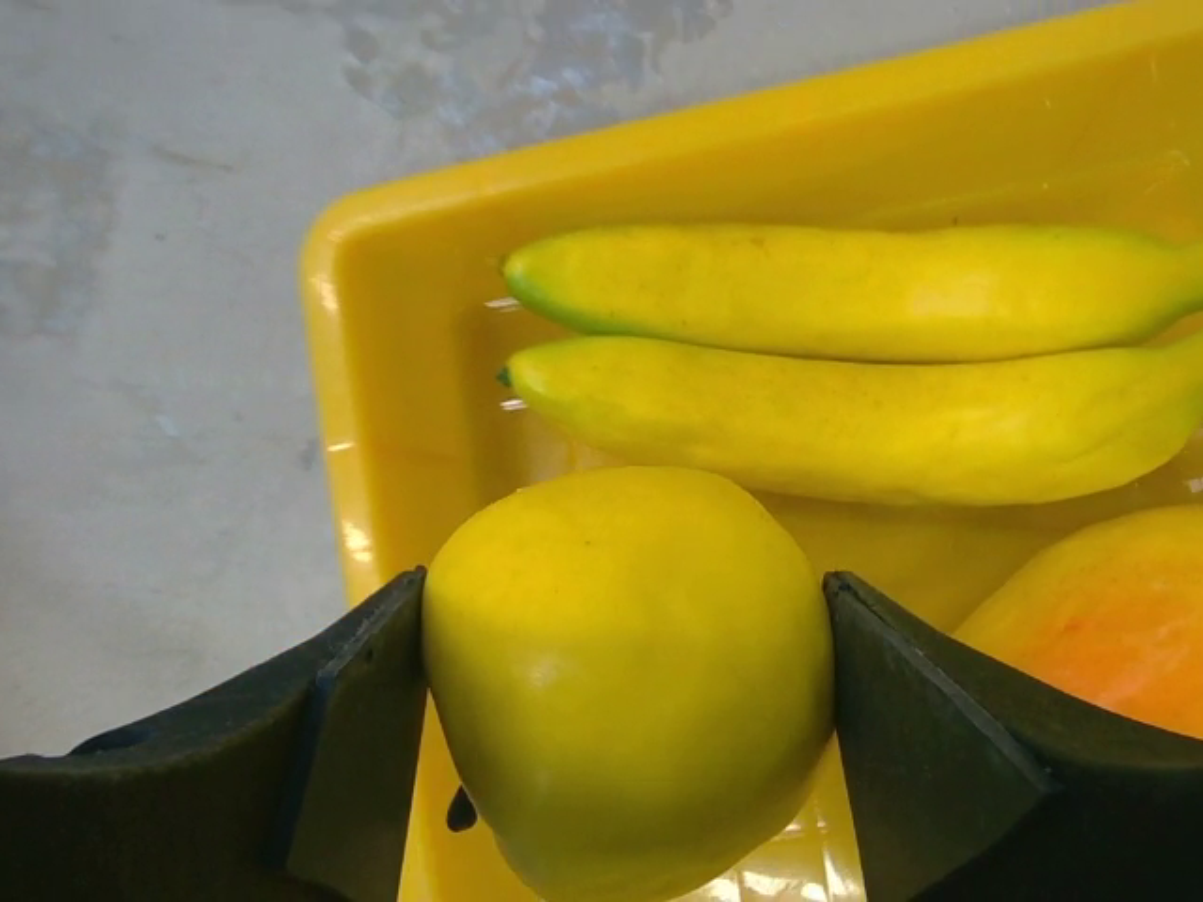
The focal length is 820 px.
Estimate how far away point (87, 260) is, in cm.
27.8
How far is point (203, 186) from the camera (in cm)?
27.3
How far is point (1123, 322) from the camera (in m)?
0.176
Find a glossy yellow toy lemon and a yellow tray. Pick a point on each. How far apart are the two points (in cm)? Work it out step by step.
Glossy yellow toy lemon: at (630, 634), depth ≈ 11.6 cm
Yellow tray: at (1173, 117), depth ≈ 20.2 cm
Difference in the image plane ≈ 17.5 cm
Depth difference = 20.2 − 11.6 = 8.6 cm
Distance = √(difference in the image plane² + depth difference²) = √(17.5² + 8.6²) = 19.5 cm
